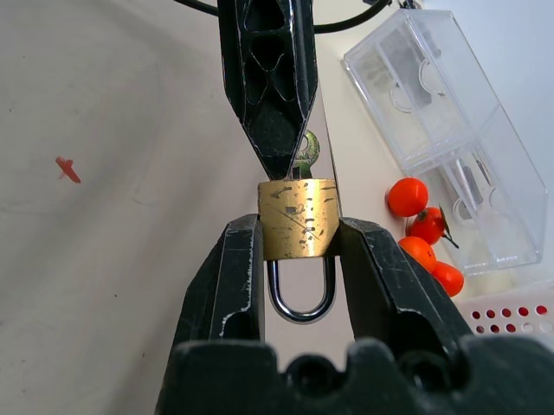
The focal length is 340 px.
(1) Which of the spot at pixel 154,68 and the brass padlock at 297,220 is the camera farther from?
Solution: Of the spot at pixel 154,68 and the brass padlock at 297,220, the more remote from the camera is the spot at pixel 154,68.
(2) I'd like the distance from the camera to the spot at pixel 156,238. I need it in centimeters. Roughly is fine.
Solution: The z-distance from the camera to the spot at pixel 156,238 is 19 cm.
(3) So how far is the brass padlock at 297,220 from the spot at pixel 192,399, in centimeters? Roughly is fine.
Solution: distance from the brass padlock at 297,220 to the spot at pixel 192,399 is roughly 6 cm
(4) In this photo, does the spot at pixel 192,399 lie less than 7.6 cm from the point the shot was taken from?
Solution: Yes.
